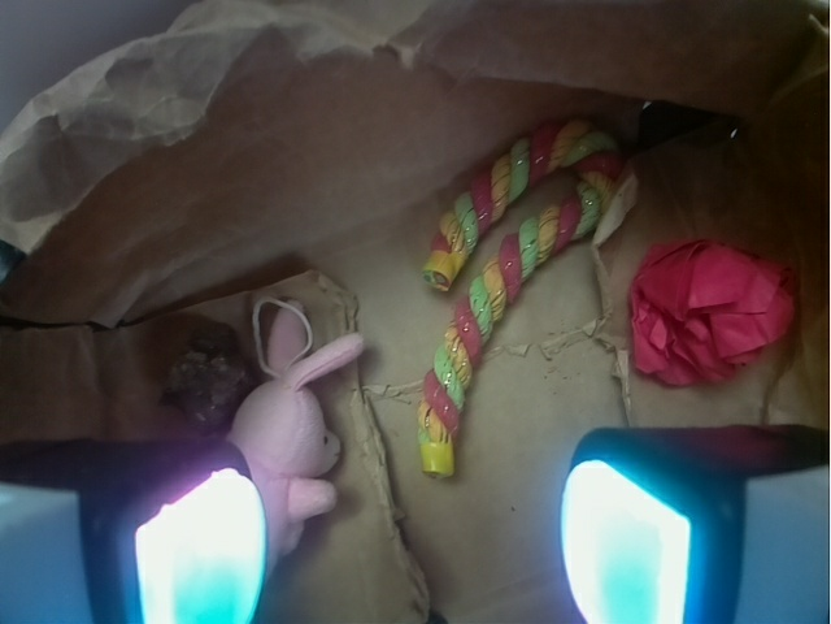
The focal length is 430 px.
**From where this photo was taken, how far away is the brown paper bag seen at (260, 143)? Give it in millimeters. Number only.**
133

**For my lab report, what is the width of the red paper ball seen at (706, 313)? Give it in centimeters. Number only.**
5.3

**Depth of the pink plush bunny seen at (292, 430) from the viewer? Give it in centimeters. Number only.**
15.4

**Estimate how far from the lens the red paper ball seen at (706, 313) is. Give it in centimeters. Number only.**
13.9

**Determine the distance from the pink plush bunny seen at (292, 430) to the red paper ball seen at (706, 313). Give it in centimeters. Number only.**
14.9

